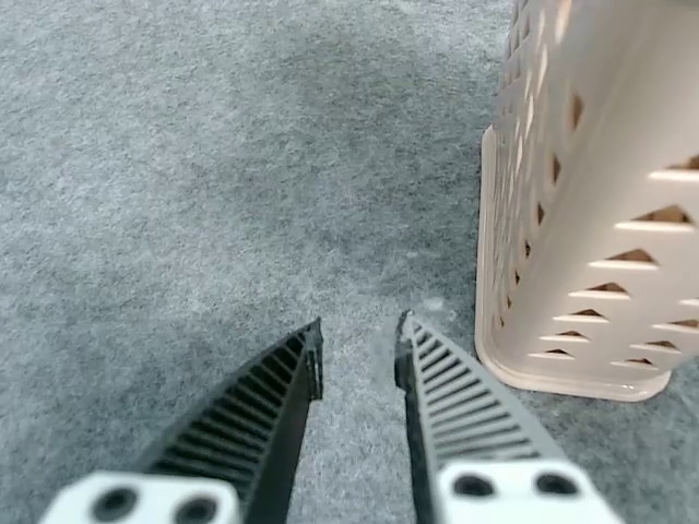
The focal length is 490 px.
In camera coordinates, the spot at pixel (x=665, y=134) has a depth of 0.08 m.
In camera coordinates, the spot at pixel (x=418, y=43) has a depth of 0.30 m.
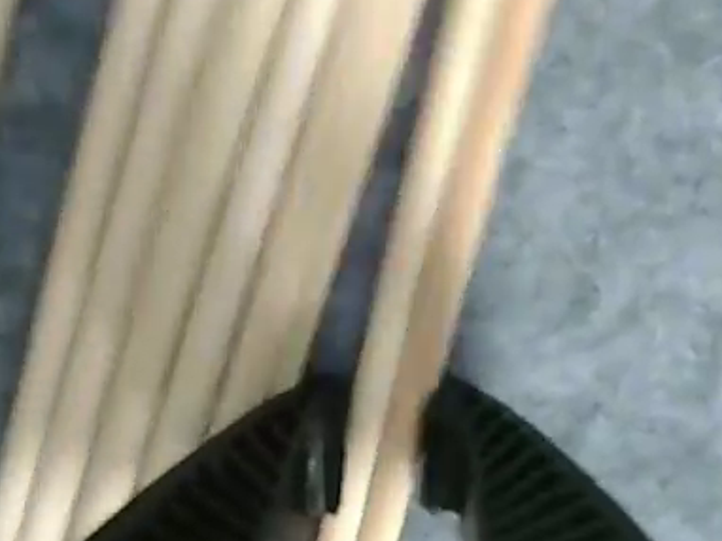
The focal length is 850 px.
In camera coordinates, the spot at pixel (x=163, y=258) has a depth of 0.11 m.
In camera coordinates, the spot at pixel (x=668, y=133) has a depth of 0.11 m.
